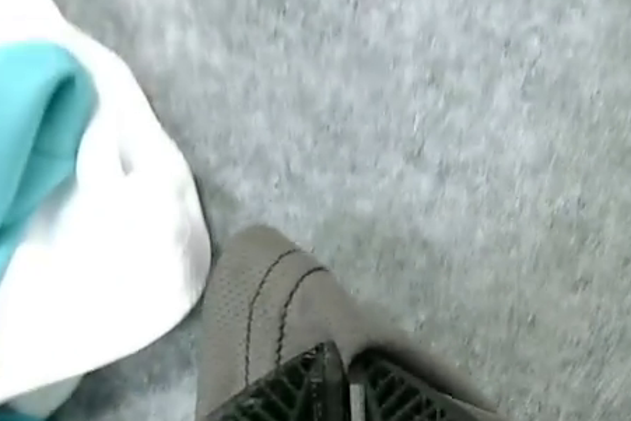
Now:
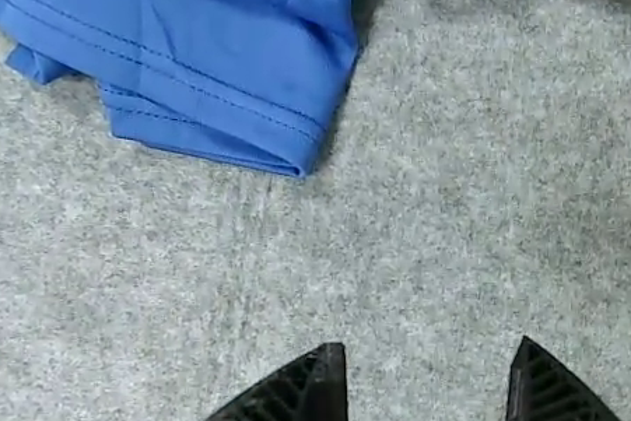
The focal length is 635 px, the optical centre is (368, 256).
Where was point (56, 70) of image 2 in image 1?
out of view
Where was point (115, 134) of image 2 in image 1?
out of view
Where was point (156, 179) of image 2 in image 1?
out of view
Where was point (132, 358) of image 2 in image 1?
out of view
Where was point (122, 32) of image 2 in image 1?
out of view
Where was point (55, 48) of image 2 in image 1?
out of view
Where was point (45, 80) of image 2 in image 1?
out of view
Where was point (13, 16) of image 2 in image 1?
out of view
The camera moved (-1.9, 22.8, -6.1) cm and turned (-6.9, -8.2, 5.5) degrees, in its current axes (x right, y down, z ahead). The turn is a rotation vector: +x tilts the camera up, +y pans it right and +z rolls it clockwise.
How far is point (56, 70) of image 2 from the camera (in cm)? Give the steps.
Same point in image 1: out of view, so can't triangulate
Estimated depth ≈ 22.9 cm
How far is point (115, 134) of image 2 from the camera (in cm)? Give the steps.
Same point in image 1: out of view, so can't triangulate
Estimated depth ≈ 23.1 cm
